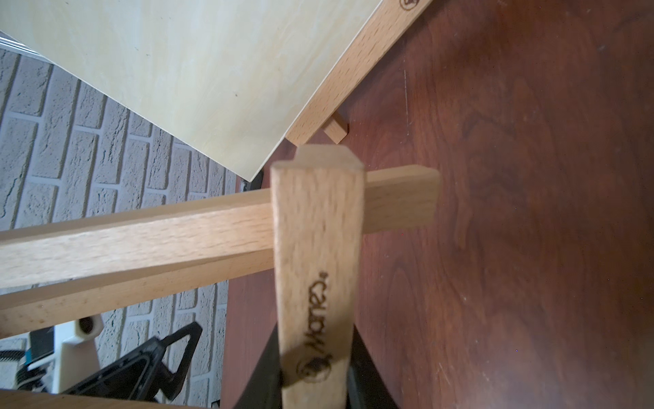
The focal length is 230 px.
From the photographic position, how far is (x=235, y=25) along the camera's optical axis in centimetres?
17.4

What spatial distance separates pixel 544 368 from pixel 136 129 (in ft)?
2.573

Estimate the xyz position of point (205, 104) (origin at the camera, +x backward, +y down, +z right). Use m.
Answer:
(-0.241, -0.095, -0.116)

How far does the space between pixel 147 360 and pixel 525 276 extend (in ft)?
1.120

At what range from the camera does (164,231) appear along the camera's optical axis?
7.8 cm

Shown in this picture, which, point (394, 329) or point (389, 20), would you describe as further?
point (394, 329)

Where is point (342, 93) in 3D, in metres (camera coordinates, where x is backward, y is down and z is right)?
(-0.184, -0.080, 0.020)

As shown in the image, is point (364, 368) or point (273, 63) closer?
point (364, 368)

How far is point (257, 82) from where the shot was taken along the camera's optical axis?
0.210 metres

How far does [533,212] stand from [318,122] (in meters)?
0.161

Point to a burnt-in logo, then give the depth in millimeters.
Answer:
(318, 283), 58 millimeters

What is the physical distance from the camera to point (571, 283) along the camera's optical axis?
97 mm

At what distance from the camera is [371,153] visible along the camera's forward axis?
0.665ft

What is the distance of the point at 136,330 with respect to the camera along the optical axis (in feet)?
1.700

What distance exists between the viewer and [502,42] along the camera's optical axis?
0.413 feet

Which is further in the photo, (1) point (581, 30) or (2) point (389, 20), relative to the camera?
(2) point (389, 20)

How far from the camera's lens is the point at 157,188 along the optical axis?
1.947 ft

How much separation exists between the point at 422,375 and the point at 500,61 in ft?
0.586
